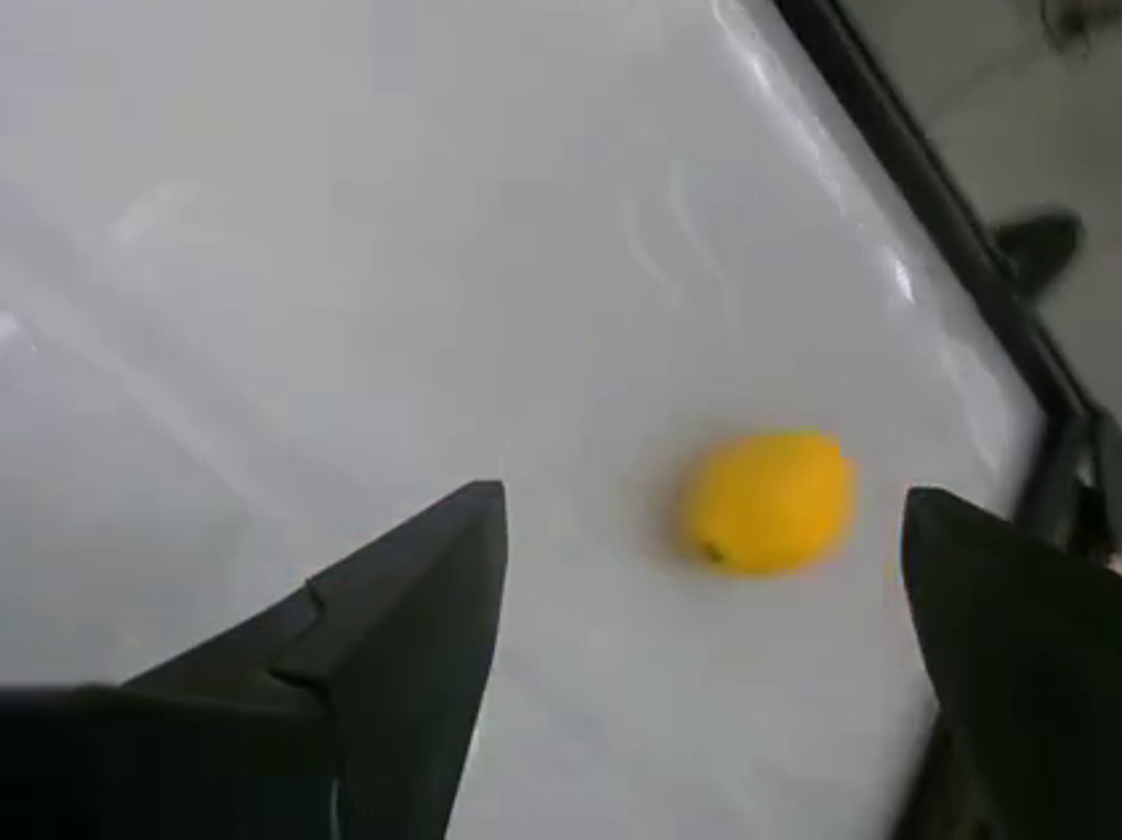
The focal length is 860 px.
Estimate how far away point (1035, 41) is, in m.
2.45
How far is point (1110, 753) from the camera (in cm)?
6.9
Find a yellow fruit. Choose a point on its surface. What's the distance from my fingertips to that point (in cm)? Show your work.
Where the fingertips would meet: pixel (716, 513), depth ≈ 10.9 cm
Yellow fruit: pixel (767, 509), depth ≈ 29.7 cm
Ahead = object depth - fingertip depth = 29.7 - 10.9 = 18.8 cm
Right of the fingertips ≈ 3.6 cm
Down from the fingertips ≈ 3.0 cm
Distance = √(ahead² + right² + down²) = √(18.8² + 3.6² + 3.0²) = 19.4 cm
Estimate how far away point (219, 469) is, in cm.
22.8
